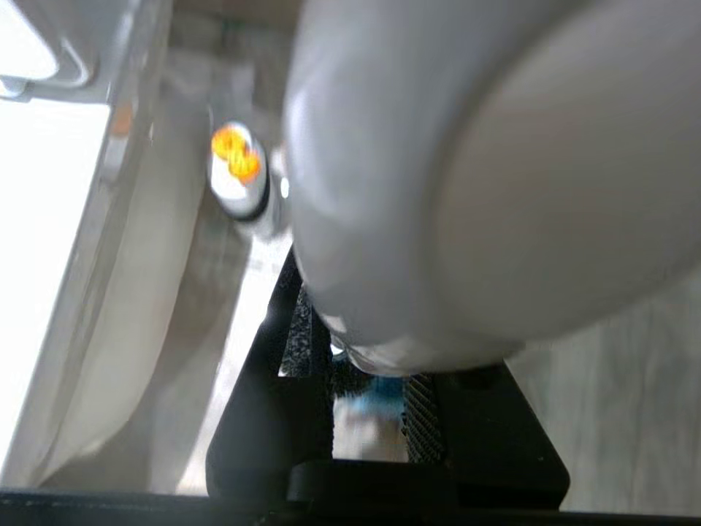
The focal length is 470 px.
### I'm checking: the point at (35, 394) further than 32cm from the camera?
No.

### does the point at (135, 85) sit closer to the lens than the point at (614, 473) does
Yes.

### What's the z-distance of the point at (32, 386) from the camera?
The camera is 25.0cm from the point at (32, 386).

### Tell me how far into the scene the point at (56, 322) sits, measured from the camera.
I'd estimate 25.5cm.

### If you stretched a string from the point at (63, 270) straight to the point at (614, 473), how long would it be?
It comes to 71.0cm.

